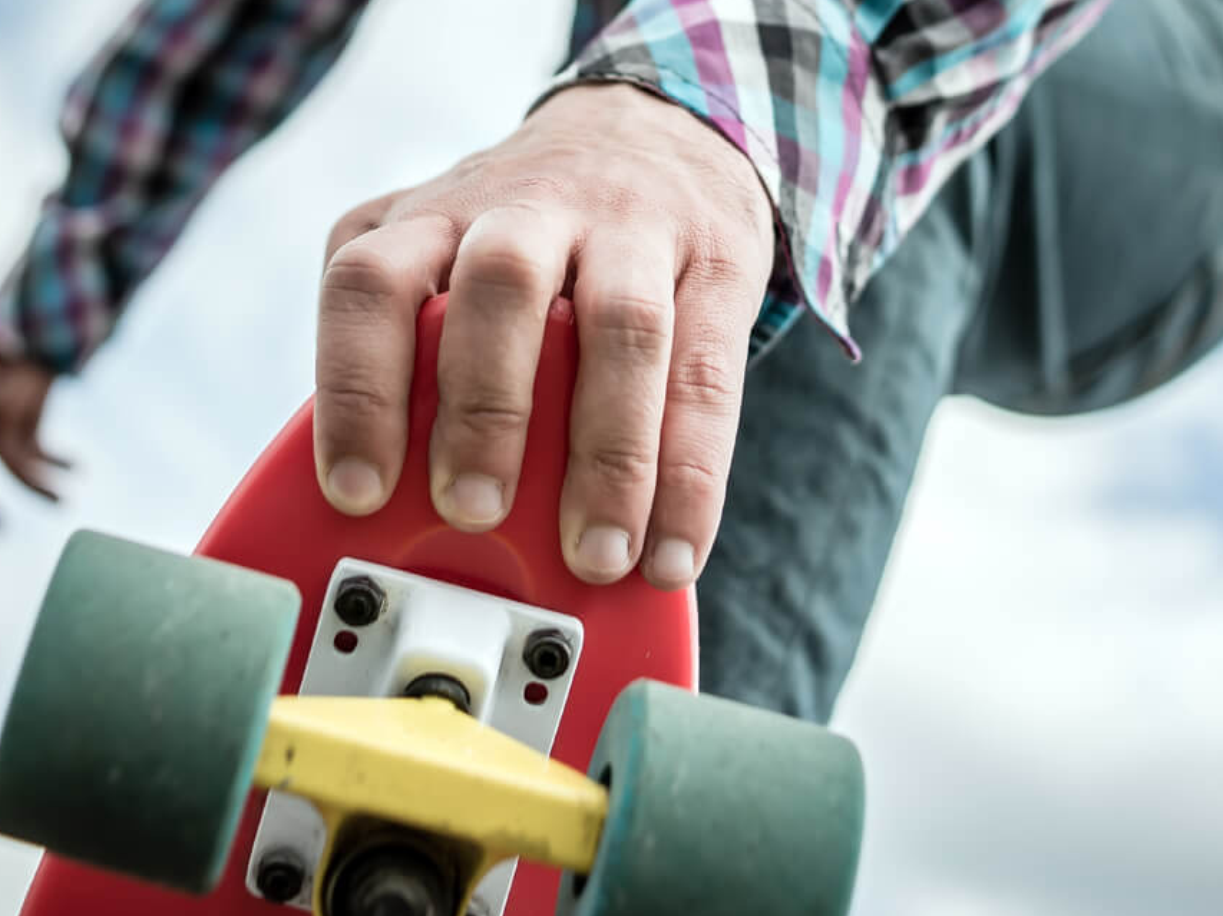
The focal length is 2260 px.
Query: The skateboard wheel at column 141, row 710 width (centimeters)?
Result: 4.5 centimetres
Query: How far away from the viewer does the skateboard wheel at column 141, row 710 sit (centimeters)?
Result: 40.9 centimetres
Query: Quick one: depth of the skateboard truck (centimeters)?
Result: 42.0 centimetres
